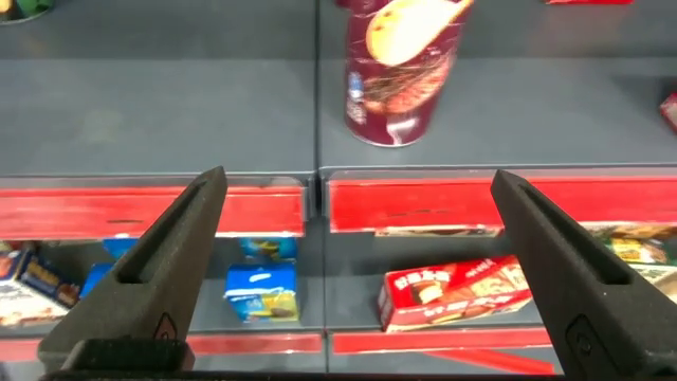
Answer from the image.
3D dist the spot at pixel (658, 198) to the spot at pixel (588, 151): 5.5 centimetres.
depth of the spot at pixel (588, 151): 23.9 centimetres.
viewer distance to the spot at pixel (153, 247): 8.5 centimetres.
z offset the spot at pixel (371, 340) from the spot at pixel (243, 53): 20.6 centimetres.
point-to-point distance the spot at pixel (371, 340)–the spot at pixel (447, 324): 12.0 centimetres.
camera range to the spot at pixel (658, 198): 23.4 centimetres.
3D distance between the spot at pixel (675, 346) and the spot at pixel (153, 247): 11.1 centimetres.
